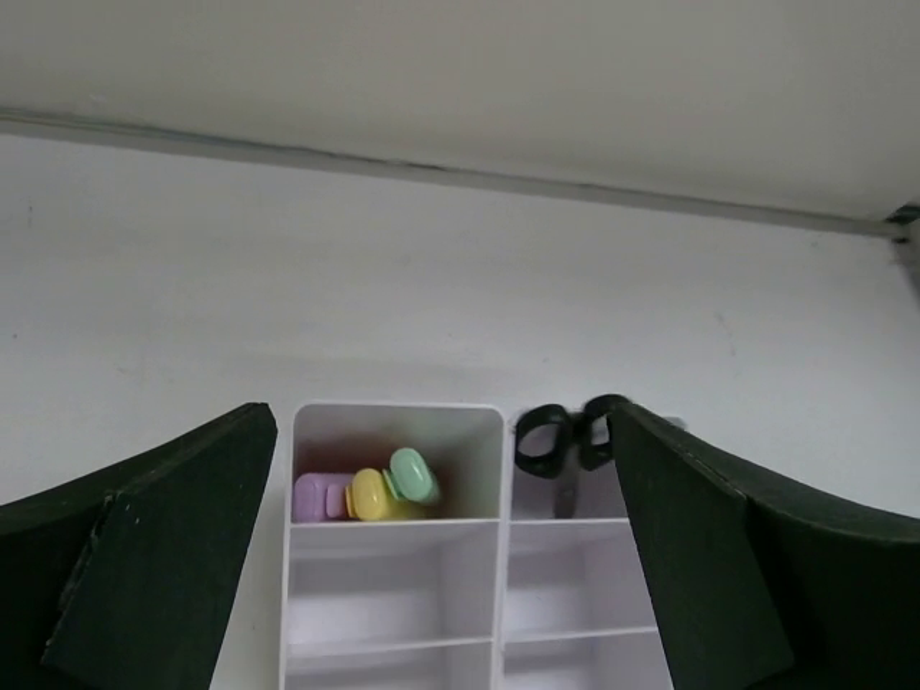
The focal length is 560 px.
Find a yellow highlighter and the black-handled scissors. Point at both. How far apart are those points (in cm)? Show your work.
Yellow highlighter: at (368, 499), depth: about 24.7 cm
Black-handled scissors: at (572, 430), depth: about 26.6 cm
Offset across the image: about 9.7 cm
Depth offset = 26.6 - 24.7 = 1.9 cm
Straight-line distance = sqrt(offset across the image^2 + depth offset^2) = sqrt(9.7^2 + 1.9^2) = 9.9 cm
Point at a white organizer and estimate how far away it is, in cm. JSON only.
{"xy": [486, 595], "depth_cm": 26.3}
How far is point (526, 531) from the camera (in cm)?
27.9
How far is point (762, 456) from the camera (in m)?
0.449
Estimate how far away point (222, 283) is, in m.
0.391
